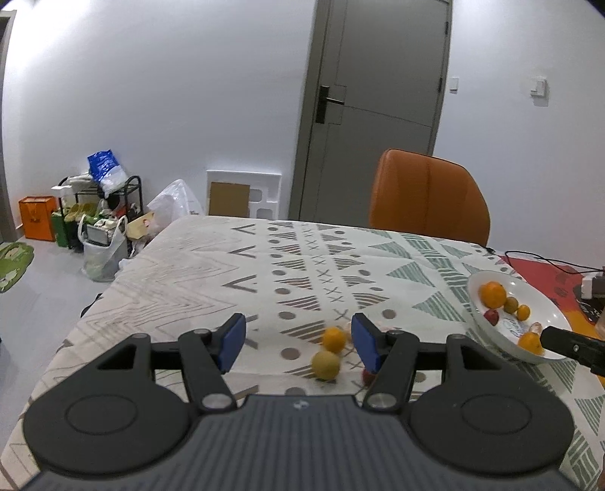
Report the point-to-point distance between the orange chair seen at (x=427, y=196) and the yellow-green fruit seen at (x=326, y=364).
distance from the orange chair seen at (x=427, y=196) to the yellow-green fruit seen at (x=326, y=364) is roughly 75.6 cm

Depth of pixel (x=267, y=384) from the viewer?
From the viewpoint of this photo, pixel (x=267, y=384) is 22.6 cm away.

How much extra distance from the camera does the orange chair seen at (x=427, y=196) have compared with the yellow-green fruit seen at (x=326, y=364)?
The camera's distance to the orange chair seen at (x=427, y=196) is greater than its distance to the yellow-green fruit seen at (x=326, y=364) by 59.0 cm.

